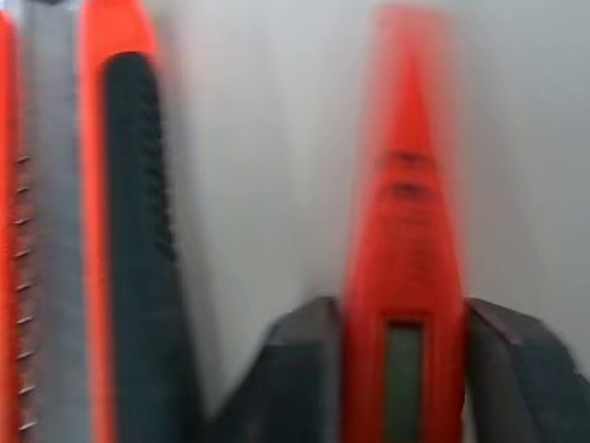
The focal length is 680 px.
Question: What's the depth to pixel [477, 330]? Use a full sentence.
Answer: The depth of pixel [477, 330] is 0.088 m.

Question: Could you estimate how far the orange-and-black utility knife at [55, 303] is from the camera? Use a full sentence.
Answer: In camera coordinates, the orange-and-black utility knife at [55, 303] has a depth of 0.096 m.

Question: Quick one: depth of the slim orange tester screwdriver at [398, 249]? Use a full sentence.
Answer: Looking through the camera, the slim orange tester screwdriver at [398, 249] is about 0.090 m away.

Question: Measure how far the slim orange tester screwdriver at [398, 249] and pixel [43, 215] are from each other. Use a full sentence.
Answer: As the crow flies, the slim orange tester screwdriver at [398, 249] to pixel [43, 215] is 0.051 m.

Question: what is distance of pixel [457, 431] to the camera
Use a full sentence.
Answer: In this image, the depth of pixel [457, 431] is roughly 0.086 m.

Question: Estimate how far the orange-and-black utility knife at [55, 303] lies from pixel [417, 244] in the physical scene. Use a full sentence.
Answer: The distance from pixel [417, 244] to the orange-and-black utility knife at [55, 303] is 0.050 m.

